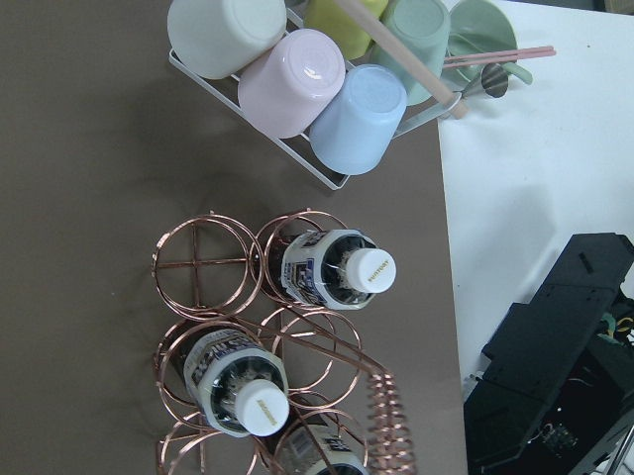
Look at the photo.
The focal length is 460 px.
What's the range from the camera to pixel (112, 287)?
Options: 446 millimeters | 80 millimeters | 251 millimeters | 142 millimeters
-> 446 millimeters
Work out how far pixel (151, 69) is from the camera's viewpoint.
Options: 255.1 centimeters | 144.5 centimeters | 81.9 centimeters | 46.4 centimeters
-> 46.4 centimeters
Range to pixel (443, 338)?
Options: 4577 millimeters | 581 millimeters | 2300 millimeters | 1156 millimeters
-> 581 millimeters
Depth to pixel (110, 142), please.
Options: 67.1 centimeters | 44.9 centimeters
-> 44.9 centimeters
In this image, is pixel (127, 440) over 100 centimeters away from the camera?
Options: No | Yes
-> No
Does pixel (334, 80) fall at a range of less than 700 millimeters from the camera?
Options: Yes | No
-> Yes
